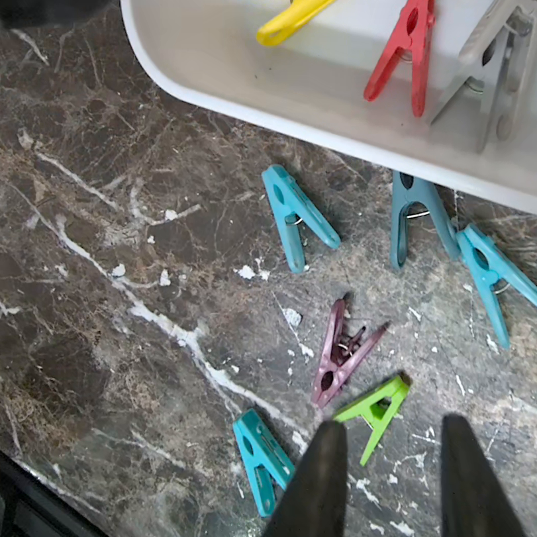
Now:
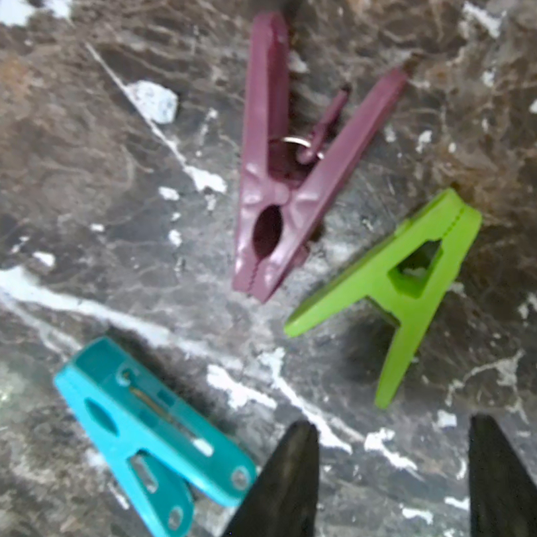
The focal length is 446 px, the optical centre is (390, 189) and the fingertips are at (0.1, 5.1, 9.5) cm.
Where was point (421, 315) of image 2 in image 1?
[381, 426]
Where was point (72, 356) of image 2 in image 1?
[238, 415]
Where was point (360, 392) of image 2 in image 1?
[356, 458]
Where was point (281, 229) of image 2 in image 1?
[332, 380]
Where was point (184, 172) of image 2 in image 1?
[298, 345]
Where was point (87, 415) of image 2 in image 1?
[242, 443]
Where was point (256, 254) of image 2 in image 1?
[321, 387]
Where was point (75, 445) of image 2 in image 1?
[226, 459]
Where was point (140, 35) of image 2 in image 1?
[291, 292]
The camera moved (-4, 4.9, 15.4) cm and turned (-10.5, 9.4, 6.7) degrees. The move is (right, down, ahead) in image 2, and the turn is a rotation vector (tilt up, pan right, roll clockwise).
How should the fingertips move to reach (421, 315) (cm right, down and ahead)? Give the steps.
Match in image 1: (381, 426)
Lens distortion: small
Without the rotation = (381, 426) rotated by (10.5, -9.4, -6.7) degrees = (332, 335)
Shift in x = 332 - 421 = -89 px
Pixels from centre = 332 - 390 = -58 px
Depth = (focal length × move right - pixels from centre × move ahead) / shift = (446 × (-4) - (-58) × 15.4) / (-89) = (-1784 - (-893.2)) / (-89) = -890.8 / (-89) = 10.0 cm
Right of the camera ≈ 0.7 cm
Down from the camera ≈ 2.6 cm
Offset = (right, down, depth) - fingertips = (0.7, 2.6, 10.0) - (0.1, 5.1, 9.5) = (0.6, -2.5, 0.5) cm
Between the fingers? no
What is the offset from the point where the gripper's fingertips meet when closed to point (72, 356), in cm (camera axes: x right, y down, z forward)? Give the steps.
Match in image 1: (238, 415)
Lens distortion: small
Without the rotation = (238, 415) rotated by (10.5, -9.4, -6.7) degrees = (190, 351)
Shift in x = 190 - 72 = 118 px
Pixels from centre = 190 - 390 = -200 px
Depth = (focal length × move right - pixels from centre × move ahead) / shift = (446 × (-4) - (-200) × 15.4) / 118 = (-1784 - (-3080)) / 118 = 1296 / 118 = 11.0 cm
Right of the camera ≈ -7.9 cm
Down from the camera ≈ 3.9 cm
Offset = (right, down, depth) - fingertips = (-7.9, 3.9, 11.0) - (0.1, 5.1, 9.5) = (-8.0, -1.2, 1.5) cm
Between the fingers? no
